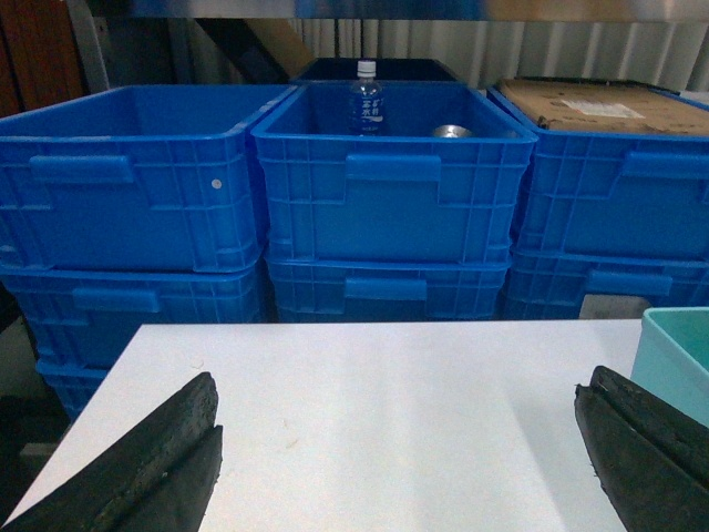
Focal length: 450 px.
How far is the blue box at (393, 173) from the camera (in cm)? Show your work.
Actual size ≈ 29.0 cm
Endpoints: (265, 173), (522, 173)
Size in the image = 522 - 265 = 257 px
Distance from the camera = focal length × actual size / size in the image = 450 × 29.0 / 257 = 50.8 cm
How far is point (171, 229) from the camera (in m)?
0.50
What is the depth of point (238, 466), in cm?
37.2
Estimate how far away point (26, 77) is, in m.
0.74
